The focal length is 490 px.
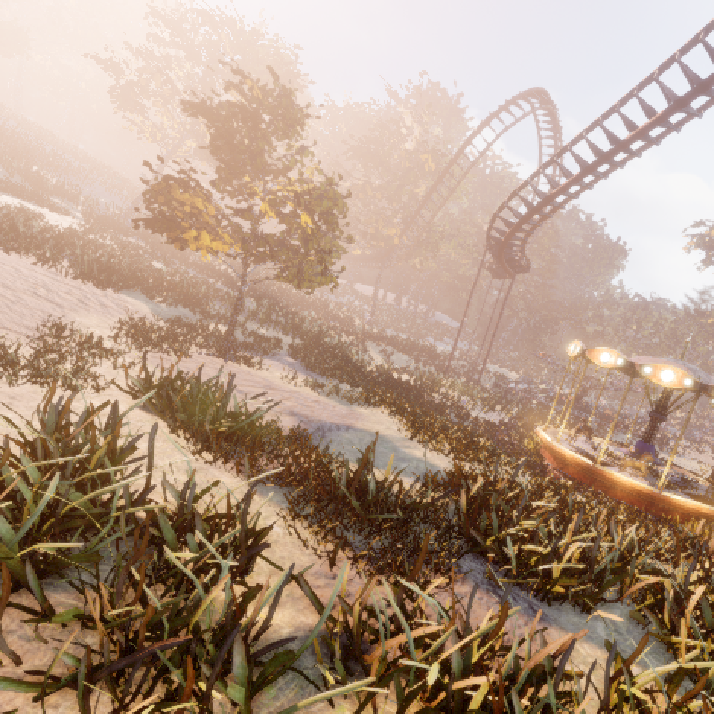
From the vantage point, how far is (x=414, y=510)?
7.67 metres

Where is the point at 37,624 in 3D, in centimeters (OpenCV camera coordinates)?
(-231, 197, 368)

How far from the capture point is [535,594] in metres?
6.32

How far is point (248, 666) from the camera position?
3.38 m

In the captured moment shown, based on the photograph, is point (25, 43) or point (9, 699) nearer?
point (9, 699)

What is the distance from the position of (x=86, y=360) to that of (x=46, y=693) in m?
8.50

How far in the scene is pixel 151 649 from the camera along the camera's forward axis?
10.8 ft

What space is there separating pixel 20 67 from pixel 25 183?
44.8 metres

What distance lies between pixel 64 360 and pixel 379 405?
806 centimetres

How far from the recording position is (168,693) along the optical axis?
11.2ft

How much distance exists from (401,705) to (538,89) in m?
43.4

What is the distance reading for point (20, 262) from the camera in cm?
1511

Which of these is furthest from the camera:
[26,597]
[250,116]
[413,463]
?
[250,116]

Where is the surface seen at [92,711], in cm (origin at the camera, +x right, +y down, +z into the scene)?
(-179, 243, 335)

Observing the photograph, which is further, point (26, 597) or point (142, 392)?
point (142, 392)

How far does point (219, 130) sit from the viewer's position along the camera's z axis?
1331cm

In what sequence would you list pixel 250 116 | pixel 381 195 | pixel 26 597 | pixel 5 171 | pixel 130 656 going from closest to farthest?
pixel 130 656 → pixel 26 597 → pixel 250 116 → pixel 5 171 → pixel 381 195

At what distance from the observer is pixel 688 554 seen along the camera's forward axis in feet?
29.9

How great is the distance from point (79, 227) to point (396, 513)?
2531 cm

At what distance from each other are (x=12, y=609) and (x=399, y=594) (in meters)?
3.27

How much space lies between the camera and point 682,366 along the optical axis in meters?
16.2

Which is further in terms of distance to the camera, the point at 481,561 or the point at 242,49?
the point at 242,49

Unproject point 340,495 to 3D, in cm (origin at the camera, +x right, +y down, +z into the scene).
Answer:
(-22, 208, 717)
